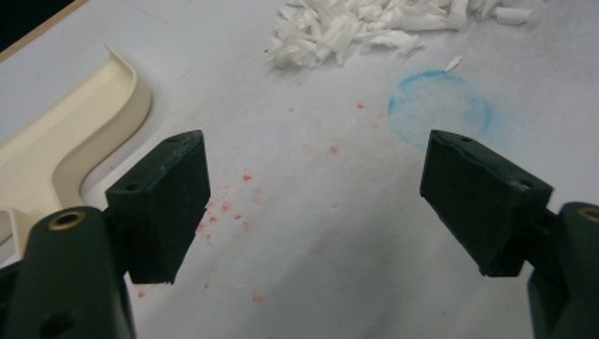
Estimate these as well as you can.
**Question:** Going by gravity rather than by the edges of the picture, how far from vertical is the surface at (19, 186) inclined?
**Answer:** 89 degrees.

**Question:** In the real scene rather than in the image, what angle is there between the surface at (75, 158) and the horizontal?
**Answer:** 88 degrees.

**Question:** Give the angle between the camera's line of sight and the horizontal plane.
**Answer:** 55 degrees.

